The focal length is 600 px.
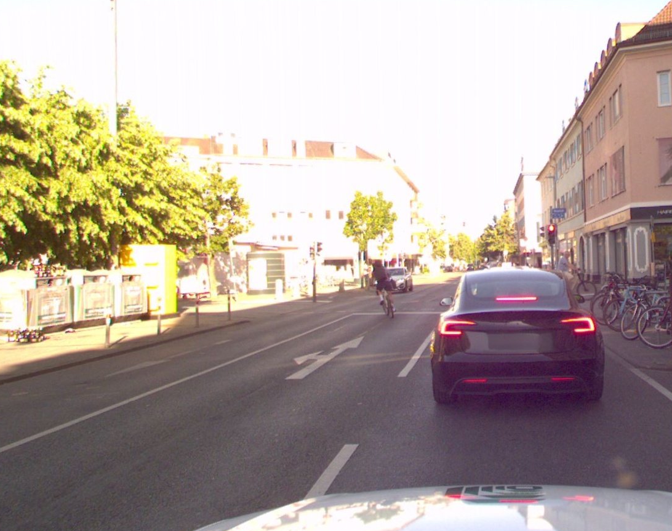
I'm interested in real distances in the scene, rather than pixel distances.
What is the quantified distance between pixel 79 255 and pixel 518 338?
57.8 ft

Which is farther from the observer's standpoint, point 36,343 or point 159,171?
point 159,171

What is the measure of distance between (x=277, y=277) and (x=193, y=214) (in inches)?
641

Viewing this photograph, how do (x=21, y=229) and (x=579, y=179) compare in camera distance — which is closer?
(x=21, y=229)

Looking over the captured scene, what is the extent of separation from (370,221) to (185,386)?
36.5 m

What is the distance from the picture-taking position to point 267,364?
10238 mm

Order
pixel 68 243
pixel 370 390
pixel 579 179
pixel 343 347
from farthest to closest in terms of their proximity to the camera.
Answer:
1. pixel 579 179
2. pixel 68 243
3. pixel 343 347
4. pixel 370 390

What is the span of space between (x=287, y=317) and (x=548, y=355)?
52.7ft

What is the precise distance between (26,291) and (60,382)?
22.0 ft

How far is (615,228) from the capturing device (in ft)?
92.4

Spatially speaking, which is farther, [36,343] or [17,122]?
[17,122]

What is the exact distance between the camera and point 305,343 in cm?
1287

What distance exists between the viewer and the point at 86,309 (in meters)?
18.3

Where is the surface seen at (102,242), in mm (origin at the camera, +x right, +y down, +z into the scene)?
(-6866, -733, 21084)

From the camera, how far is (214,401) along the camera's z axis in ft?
24.6

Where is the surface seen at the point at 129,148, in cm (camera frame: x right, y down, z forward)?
(-638, -381, 2199)

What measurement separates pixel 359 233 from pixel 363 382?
38.4 meters

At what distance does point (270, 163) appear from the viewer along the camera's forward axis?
8408cm

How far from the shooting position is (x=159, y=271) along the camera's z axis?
21704mm

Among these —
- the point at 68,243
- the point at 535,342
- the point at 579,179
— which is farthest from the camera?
the point at 579,179

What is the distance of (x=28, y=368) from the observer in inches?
480

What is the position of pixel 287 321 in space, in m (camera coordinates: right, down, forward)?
(-1.28, 1.72, 19.57)

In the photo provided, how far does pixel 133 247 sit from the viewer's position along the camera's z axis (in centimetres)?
2191
